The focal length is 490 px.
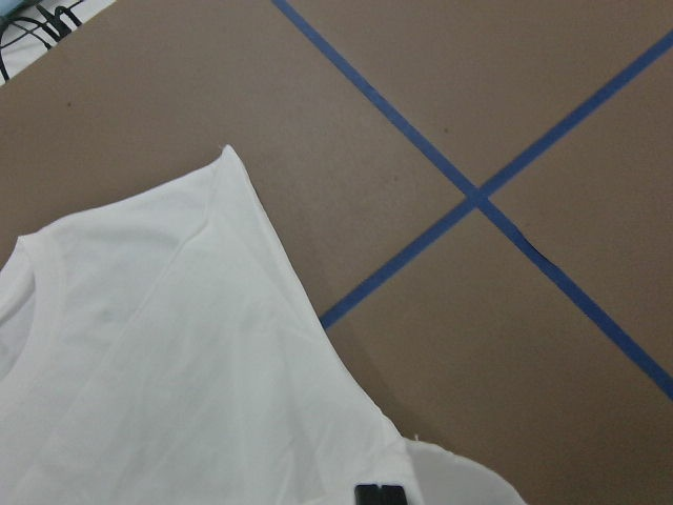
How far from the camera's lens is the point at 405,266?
0.347m

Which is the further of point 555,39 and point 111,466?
point 555,39

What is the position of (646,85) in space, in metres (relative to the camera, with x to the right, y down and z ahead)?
(0.228, -0.122, 0.359)

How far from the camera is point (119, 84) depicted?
45.8 cm

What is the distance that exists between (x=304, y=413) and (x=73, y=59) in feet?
1.362

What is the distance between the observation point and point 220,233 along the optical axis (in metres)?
0.380

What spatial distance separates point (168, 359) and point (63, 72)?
320mm

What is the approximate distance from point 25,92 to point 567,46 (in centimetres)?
49.8

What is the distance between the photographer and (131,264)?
38.9 cm

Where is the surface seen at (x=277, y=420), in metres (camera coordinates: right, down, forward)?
(-0.040, 0.112, 0.321)

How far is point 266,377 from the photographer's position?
0.332 meters

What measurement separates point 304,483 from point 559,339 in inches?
7.36

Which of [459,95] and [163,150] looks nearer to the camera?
[459,95]

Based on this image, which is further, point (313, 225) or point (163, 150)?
point (163, 150)

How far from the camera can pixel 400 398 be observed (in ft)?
1.045

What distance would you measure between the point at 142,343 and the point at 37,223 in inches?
6.30

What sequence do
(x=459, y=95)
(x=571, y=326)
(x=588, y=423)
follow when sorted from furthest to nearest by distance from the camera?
(x=459, y=95) → (x=571, y=326) → (x=588, y=423)

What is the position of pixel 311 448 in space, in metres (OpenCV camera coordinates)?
(-0.017, 0.127, 0.313)

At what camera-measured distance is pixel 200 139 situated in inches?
16.52

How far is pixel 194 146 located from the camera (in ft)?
1.373

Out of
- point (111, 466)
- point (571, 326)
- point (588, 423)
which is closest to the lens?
point (588, 423)

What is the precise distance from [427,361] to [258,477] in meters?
0.133

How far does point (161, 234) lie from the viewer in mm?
392
